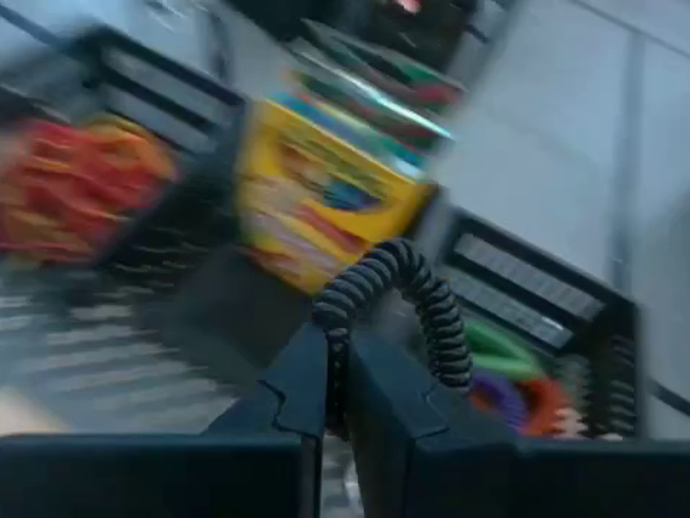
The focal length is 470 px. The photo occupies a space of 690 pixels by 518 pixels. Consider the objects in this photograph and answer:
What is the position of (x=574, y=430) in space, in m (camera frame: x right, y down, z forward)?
(0.111, 0.084, 0.238)

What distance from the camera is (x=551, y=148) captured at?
95.91 inches

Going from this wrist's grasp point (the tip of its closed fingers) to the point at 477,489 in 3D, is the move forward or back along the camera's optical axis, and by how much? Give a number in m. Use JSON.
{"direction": "back", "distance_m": 0.063}

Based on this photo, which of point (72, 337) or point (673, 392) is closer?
point (72, 337)

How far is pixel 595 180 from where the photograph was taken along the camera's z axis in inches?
93.66

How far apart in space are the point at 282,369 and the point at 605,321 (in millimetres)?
234

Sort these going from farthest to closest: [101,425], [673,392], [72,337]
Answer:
[673,392] > [72,337] > [101,425]

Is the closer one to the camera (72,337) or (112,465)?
(112,465)

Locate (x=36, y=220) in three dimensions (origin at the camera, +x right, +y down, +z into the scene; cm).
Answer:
(-15.9, -2.0, 22.4)

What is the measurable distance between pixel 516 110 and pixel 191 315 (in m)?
2.680

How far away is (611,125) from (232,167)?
307.8 centimetres

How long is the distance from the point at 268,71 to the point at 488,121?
3.689 feet

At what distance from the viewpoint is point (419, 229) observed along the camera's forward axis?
238 millimetres

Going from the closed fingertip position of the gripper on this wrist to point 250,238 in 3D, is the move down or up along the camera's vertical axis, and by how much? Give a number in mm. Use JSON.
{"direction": "up", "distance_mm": 30}

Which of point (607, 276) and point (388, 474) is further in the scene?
point (607, 276)

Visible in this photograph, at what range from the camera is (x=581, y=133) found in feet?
8.644

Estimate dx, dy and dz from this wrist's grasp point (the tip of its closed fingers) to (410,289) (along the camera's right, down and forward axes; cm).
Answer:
(1.9, -1.1, 2.2)

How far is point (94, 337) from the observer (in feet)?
1.079

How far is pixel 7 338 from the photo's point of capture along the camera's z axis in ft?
1.004

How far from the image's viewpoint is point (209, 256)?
253 mm

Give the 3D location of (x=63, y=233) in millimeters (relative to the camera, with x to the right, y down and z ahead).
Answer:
(-145, -13, 224)

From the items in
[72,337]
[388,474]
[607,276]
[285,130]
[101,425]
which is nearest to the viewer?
[388,474]

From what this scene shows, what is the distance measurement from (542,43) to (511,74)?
670 millimetres

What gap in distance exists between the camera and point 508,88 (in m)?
2.700

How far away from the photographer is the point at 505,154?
2276 mm

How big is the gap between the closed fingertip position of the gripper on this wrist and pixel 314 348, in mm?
21

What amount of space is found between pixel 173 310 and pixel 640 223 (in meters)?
2.499
